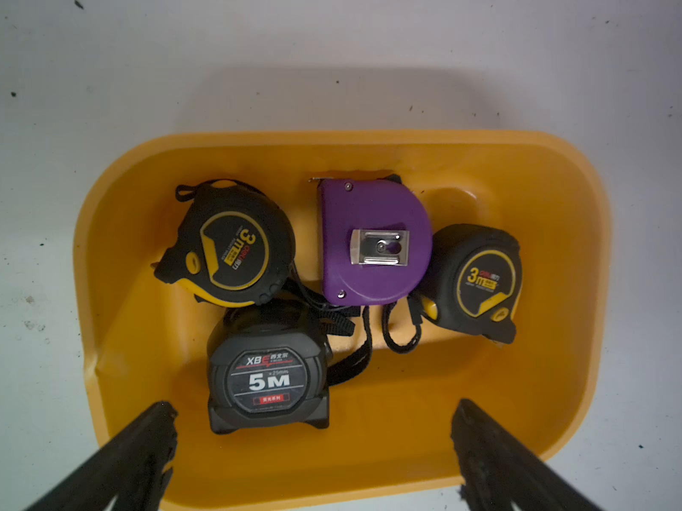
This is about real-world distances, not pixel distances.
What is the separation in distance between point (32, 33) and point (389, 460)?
29.6 cm

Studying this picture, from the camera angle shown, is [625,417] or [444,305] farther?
[625,417]

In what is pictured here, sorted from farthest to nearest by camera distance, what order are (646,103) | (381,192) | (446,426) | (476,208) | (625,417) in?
(625,417)
(646,103)
(476,208)
(446,426)
(381,192)

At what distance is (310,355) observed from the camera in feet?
0.502

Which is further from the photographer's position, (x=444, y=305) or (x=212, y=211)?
(x=444, y=305)

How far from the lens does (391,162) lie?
0.157m

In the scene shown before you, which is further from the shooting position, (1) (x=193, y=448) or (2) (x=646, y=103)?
(2) (x=646, y=103)

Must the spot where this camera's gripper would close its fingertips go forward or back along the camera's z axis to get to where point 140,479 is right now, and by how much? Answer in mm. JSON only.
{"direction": "back", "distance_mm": 20}

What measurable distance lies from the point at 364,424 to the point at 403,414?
0.089 feet

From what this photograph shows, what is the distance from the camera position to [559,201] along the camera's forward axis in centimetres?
16.3

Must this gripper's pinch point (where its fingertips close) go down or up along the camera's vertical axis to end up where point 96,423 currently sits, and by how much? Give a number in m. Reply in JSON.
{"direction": "down", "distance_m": 0.019}

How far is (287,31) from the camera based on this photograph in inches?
6.66

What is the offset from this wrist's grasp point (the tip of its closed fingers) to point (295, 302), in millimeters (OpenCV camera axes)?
(-19, -23, 77)

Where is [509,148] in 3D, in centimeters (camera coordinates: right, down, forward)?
(7.8, -4.7, 14.3)

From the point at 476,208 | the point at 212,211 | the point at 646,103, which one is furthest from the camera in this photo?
the point at 646,103

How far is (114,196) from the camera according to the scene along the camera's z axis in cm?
11.1

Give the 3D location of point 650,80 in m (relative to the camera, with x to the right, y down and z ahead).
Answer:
(0.218, -0.116, 0.225)

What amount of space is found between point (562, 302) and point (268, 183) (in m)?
0.179

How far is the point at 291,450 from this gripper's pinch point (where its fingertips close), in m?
0.087

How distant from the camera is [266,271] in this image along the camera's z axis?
0.146 metres

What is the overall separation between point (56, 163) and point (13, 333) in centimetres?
10.2

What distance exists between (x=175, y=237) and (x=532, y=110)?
24.6 cm

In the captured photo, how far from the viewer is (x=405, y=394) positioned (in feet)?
0.671

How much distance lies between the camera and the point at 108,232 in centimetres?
11.8

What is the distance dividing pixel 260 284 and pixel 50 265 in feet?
0.443

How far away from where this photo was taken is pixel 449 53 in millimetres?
192

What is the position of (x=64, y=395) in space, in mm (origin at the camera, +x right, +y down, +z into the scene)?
(-179, 85, 169)
